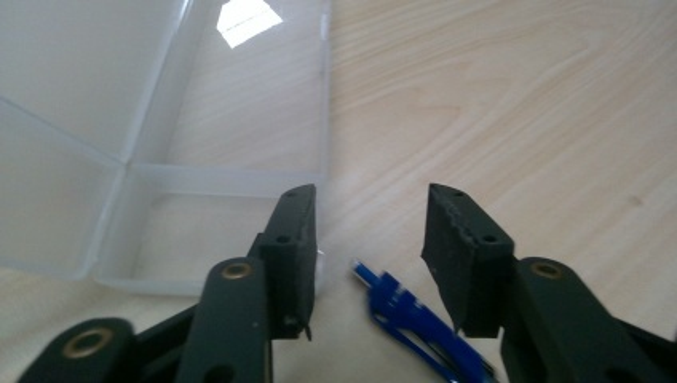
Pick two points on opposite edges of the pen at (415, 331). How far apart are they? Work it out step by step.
Actual size ~ 1.5 cm
Opposite edges: (404, 344), (432, 313)
Apparent size = sqrt((432 - 404)**2 + (344 - 313)**2) = 42 px
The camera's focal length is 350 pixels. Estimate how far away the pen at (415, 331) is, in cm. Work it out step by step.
Distance = focal length * actual size / apparent size = 350 * 1.5 / 42 = 12.5 cm
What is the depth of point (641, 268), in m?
0.147
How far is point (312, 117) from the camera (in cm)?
16.7
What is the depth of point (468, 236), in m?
0.074
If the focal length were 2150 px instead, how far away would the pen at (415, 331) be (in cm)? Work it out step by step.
Distance = focal length * actual size / apparent size = 2150 * 1.5 / 42 = 76.8 cm
